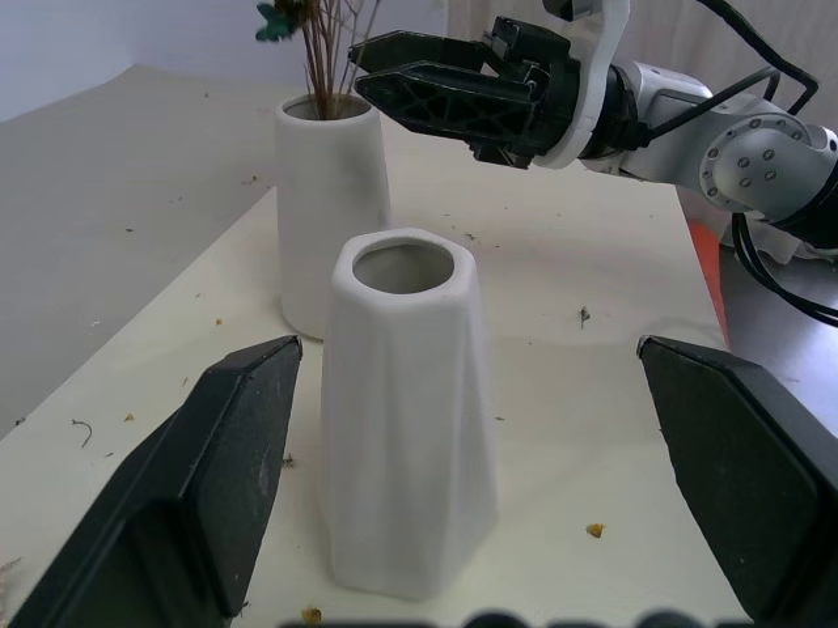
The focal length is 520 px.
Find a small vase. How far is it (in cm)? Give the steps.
Pixel: (333, 195)
Endpoints: (278, 218), (388, 214)
Size in pixels = sqrt((388 - 278)^2 + (218 - 214)^2) = 110 px
True size ≈ 6.2 cm
Distance from the camera = focal length * true size / size in pixels = 520 * 6.2 / 110 = 29.3 cm
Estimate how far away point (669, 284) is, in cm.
38.9
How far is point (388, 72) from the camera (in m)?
0.209
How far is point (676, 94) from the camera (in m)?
0.265
